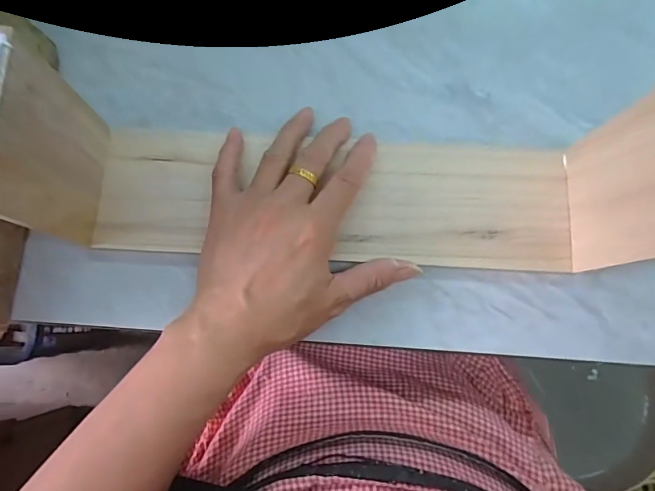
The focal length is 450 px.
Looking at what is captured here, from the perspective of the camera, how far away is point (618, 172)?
263 mm

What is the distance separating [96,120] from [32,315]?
13.9 centimetres

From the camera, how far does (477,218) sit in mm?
311

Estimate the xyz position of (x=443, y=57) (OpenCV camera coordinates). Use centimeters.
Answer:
(8.7, -14.2, 34.2)

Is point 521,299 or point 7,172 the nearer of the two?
point 7,172

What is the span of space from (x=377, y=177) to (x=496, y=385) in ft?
0.676

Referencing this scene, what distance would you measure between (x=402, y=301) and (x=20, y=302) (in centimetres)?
26.2

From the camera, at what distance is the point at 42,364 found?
951 mm

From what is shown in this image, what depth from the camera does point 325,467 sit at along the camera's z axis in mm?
268

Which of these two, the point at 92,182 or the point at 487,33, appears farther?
the point at 487,33

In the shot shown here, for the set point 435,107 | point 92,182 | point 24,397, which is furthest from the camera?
point 24,397

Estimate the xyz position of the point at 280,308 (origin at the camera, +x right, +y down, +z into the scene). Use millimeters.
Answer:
(-27, 37, 263)

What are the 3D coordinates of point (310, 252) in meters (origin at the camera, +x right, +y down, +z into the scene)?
(-0.010, 0.004, 0.266)

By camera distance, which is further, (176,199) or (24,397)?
(24,397)

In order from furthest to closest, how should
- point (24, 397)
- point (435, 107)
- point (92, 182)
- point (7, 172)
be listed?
point (24, 397)
point (435, 107)
point (92, 182)
point (7, 172)

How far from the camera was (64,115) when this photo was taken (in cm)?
25.9

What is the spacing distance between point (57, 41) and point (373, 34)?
0.237 meters

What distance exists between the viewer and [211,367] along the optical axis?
24.7 centimetres

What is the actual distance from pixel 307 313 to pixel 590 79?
0.908ft

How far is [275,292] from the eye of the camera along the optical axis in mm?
263

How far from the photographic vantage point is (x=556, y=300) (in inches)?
12.26

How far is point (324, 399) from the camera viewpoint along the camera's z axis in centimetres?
33.1

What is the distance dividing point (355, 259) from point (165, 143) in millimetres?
160
